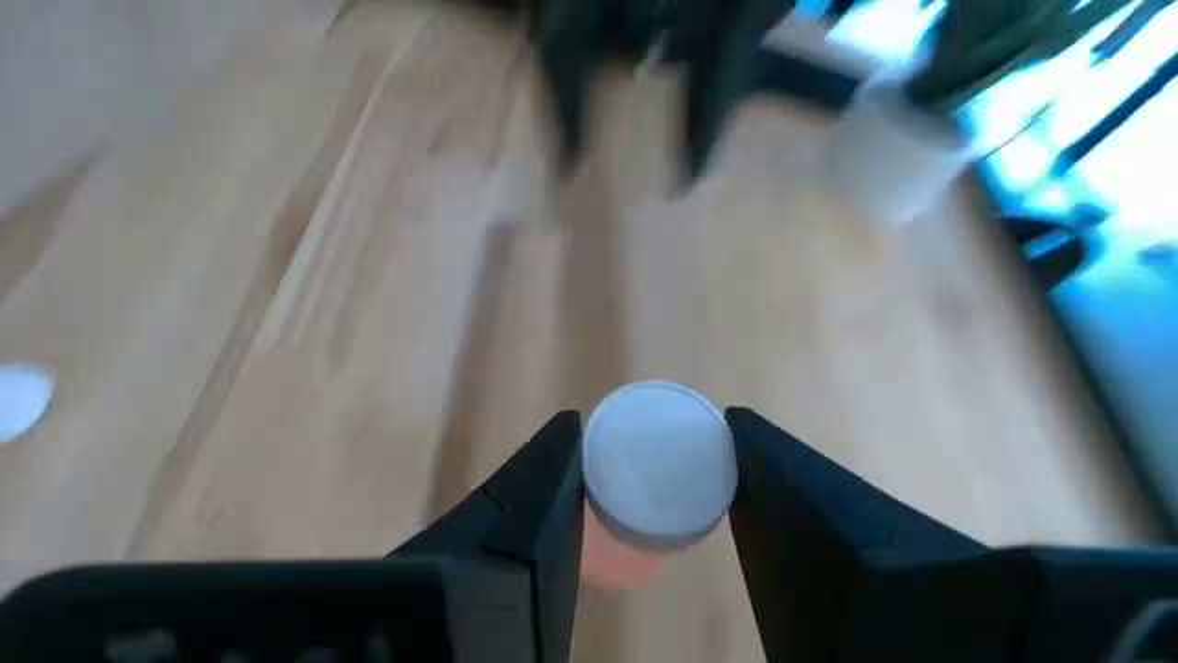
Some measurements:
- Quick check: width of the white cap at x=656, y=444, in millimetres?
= 23
